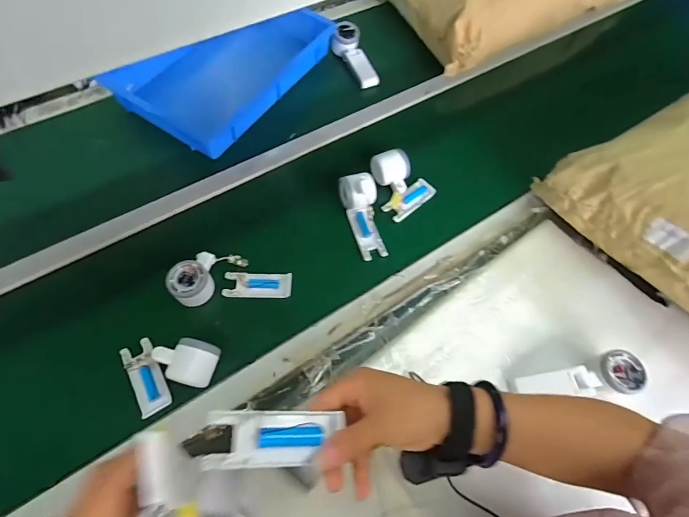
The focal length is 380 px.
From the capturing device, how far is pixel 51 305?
2.030ft

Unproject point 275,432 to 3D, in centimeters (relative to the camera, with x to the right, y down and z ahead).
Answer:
(-5.3, 13.4, 30.6)

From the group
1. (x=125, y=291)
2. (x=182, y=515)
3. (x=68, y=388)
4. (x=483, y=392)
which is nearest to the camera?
(x=182, y=515)

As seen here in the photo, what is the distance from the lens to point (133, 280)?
0.721m

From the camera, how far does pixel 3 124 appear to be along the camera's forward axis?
726 millimetres

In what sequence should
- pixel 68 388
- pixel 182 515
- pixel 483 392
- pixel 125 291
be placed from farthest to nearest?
pixel 125 291, pixel 68 388, pixel 483 392, pixel 182 515

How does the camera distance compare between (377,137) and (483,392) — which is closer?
(483,392)

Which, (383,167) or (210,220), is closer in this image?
(383,167)

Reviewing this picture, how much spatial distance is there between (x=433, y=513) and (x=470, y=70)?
2.711 ft

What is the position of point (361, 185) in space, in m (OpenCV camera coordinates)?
(0.028, -0.124, 0.634)

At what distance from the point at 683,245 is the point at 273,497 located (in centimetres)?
64.2

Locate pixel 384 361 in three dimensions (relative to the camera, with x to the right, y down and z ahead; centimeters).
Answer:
(5.9, 14.9, 56.9)

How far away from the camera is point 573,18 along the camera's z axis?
85.8 centimetres

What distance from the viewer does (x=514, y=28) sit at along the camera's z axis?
31.39 inches

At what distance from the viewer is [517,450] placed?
1.186 feet

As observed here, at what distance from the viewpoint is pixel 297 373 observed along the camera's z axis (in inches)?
22.19

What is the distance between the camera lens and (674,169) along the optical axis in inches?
20.44

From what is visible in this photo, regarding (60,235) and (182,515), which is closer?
(182,515)

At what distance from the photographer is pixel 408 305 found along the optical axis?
613mm

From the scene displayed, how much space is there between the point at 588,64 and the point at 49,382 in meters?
1.408

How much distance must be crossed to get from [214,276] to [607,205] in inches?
24.43

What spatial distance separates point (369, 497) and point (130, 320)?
512mm

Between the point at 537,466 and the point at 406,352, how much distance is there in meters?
0.246
